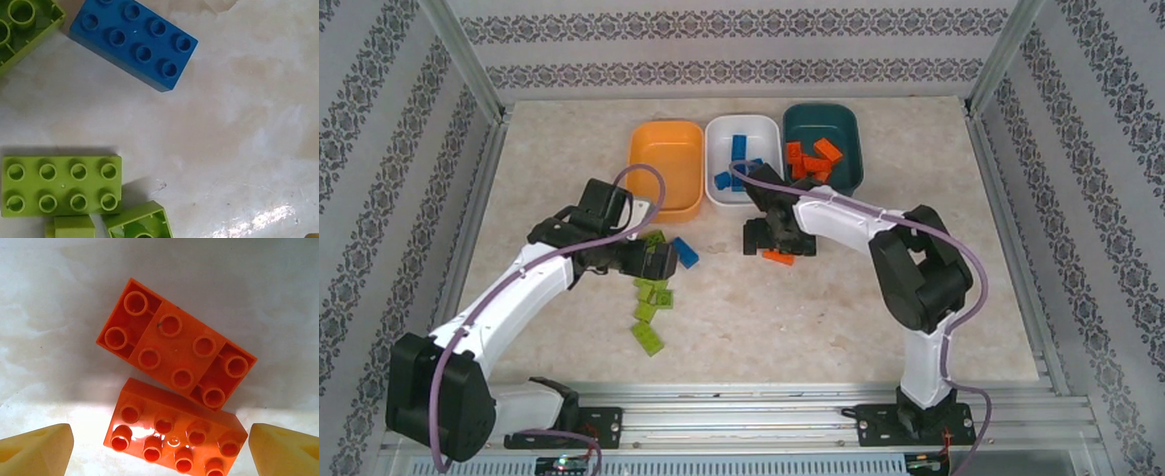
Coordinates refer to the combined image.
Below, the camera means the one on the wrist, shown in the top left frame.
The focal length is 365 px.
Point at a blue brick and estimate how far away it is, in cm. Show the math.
Position in the image: (133, 33)
Edges: (82, 6), (184, 67)
Size in pixels = √((184 - 82)² + (67 - 6)²) = 119 px
True size ≈ 6.3 cm
Depth = focal length × true size / size in pixels = 365 × 6.3 / 119 = 19.3 cm
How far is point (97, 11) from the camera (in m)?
0.19
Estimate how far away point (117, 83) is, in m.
0.21
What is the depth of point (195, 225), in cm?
21.7
